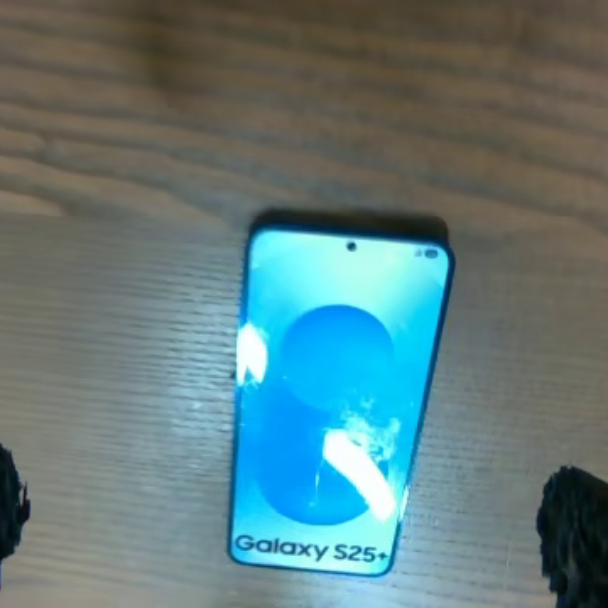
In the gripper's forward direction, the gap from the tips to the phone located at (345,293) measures 11.5 centimeters.
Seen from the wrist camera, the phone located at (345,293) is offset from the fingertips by 2.5 centimeters right.
